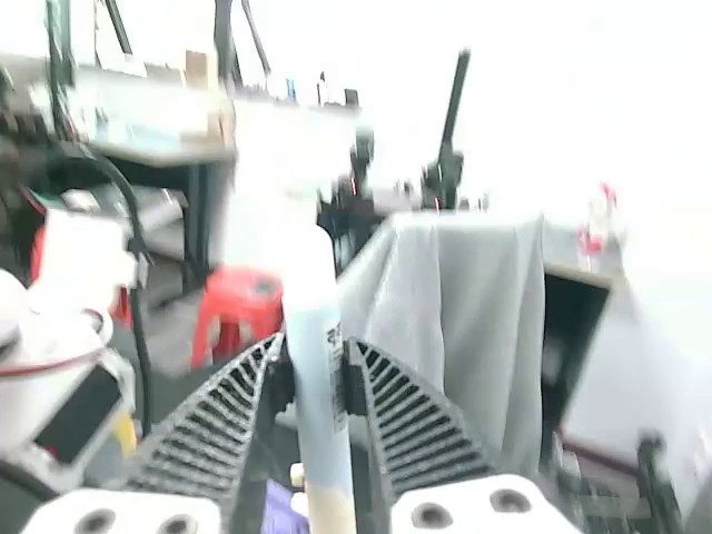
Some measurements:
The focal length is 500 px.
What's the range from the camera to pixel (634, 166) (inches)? About 62.3 inches from the camera.
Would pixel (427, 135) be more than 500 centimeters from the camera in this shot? no
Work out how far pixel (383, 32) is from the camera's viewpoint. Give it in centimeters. 194.2 centimeters from the camera.
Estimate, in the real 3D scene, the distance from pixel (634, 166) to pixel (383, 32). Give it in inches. About 40.3 inches.
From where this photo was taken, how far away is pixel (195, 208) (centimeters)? Somewhere near 228.6 centimeters.
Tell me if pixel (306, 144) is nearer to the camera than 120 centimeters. no
